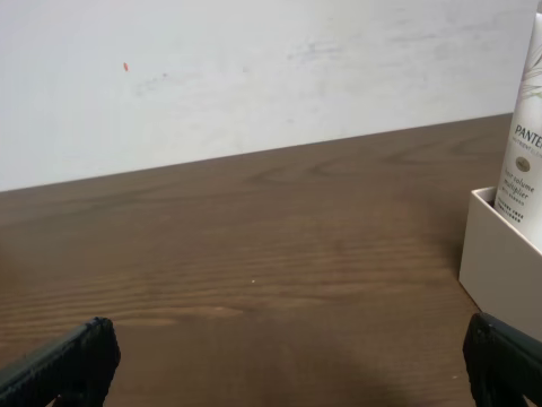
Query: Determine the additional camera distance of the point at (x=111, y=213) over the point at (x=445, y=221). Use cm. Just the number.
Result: 14.3
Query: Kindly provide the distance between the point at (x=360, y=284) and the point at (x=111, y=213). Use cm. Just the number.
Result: 37.3
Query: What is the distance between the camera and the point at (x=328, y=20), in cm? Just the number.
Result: 52.3
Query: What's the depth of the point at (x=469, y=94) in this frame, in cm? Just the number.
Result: 57.7
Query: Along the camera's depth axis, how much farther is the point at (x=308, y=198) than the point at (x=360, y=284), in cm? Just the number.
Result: 14.1
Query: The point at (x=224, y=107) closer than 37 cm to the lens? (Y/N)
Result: N.
